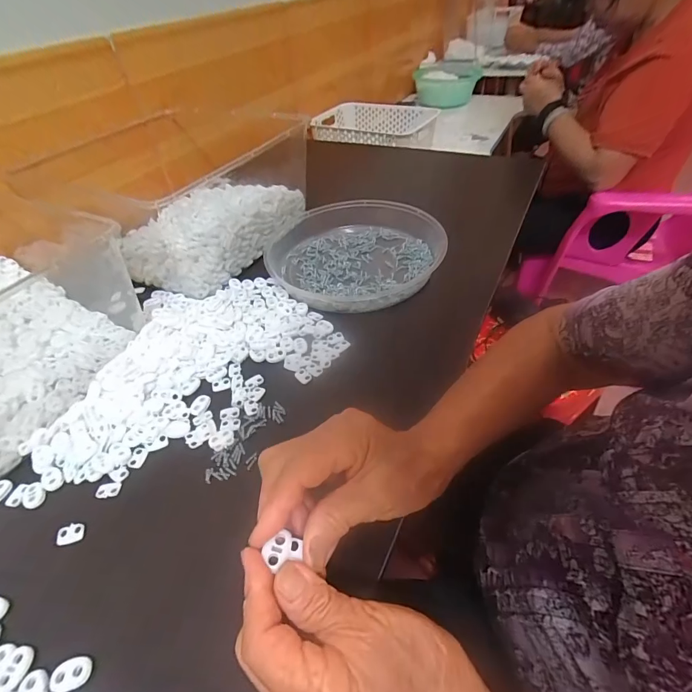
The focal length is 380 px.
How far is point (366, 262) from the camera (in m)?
0.49
